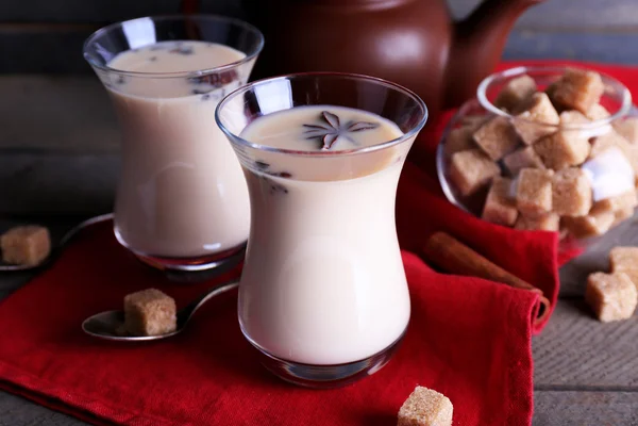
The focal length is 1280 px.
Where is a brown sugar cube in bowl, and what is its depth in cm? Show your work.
Pixel: (563, 149)
Edge pixels: (536, 152), (590, 147)
Apparent span = sqrt((590 - 536)^2 + (152 - 147)^2) = 54 px
True span ≈ 2.1 cm
Depth = focal length * true span / apparent span = 1280 * 2.1 / 54 = 49.8 cm
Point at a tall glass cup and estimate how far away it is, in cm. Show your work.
Pixel: (322, 231)
Edge pixels: (320, 74), (324, 384)
Apparent span = sqrt((324 - 320)^2 + (384 - 74)^2) = 310 px
True span ≈ 10.4 cm
Depth = focal length * true span / apparent span = 1280 * 10.4 / 310 = 42.9 cm
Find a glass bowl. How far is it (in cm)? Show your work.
Pixel: (587, 130)
Edge pixels: (436, 153), (636, 115)
Apparent span = sqrt((636 - 436)^2 + (153 - 115)^2) = 204 px
True span ≈ 8.3 cm
Depth = focal length * true span / apparent span = 1280 * 8.3 / 204 = 52.1 cm
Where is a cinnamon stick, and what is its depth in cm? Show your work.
Pixel: (475, 266)
Edge pixels: (426, 242), (549, 305)
Apparent span = sqrt((549 - 426)^2 + (305 - 242)^2) = 138 px
True span ≈ 5.4 cm
Depth = focal length * true span / apparent span = 1280 * 5.4 / 138 = 50.1 cm
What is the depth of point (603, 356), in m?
0.462
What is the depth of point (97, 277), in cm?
50.2
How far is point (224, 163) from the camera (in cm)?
48.5
